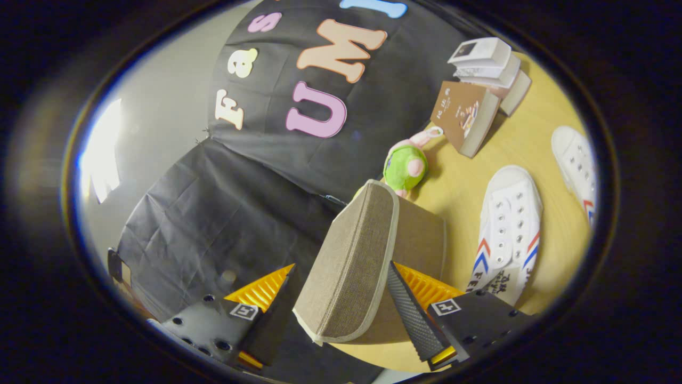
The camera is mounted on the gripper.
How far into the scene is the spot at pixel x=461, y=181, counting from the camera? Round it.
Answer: 0.30 m
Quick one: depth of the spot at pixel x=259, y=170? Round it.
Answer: 1.05 m
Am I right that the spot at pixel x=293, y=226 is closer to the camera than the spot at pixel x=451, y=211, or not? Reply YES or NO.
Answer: NO
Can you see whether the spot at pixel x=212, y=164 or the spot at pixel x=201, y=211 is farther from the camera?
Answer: the spot at pixel x=212, y=164
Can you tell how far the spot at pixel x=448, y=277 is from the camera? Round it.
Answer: 0.22 m
